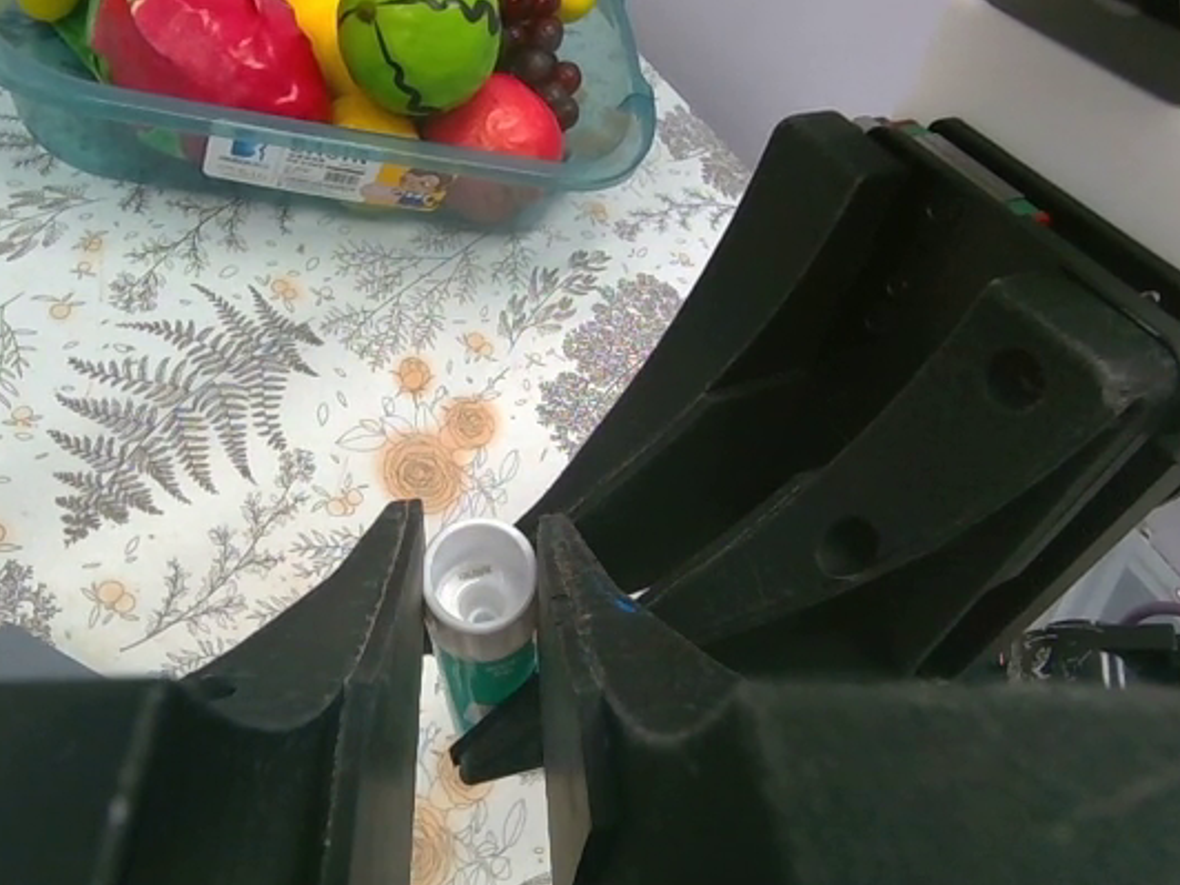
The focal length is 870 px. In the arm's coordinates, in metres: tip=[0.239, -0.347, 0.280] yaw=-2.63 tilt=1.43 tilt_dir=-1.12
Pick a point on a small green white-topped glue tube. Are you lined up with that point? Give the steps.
Small green white-topped glue tube: pixel (480, 566)
Spot straight below the gripper: (252, 766)
Gap right in the image ≈ -0.004 m
Gap up in the image ≈ -0.011 m (measured in the arm's xy plane; from this camera angle, the point appears above the landing spot)
Image right, in the arm's axes = (cos(yaw), sin(yaw)) = (cos(-2.63), sin(-2.63)) = (-0.872, -0.490)
Image up, in the arm's axes = (-sin(yaw), cos(yaw)) = (0.490, -0.872)
Move = gap right × image right + gap up × image up = -0.004 × (-0.872, -0.490) + (-0.011) × (0.490, -0.872) = (-0.002, 0.012) m
Target = tip + move = (0.239, -0.347) + (-0.002, 0.012) = (0.237, -0.335) m
Distance to move = √((-0.002)² + 0.012²) = 0.012 m
Lined up (within 0.02 m)? 0.012 < 0.02, so yes
